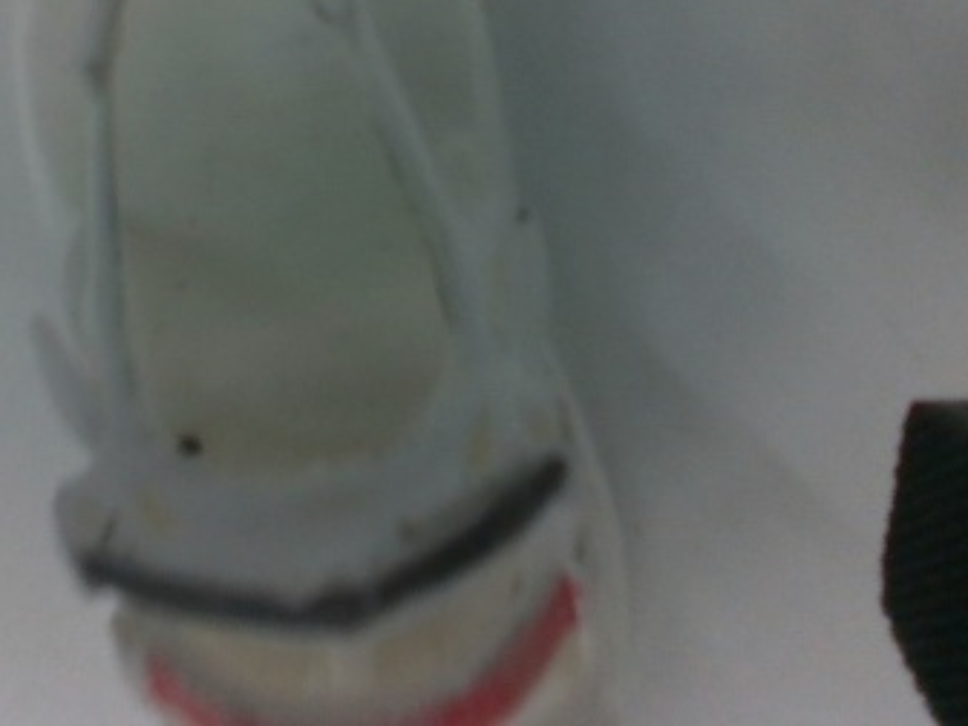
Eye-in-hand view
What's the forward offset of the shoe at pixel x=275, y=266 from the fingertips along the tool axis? roughly 3.8 cm
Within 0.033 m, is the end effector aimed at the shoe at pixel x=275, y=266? yes
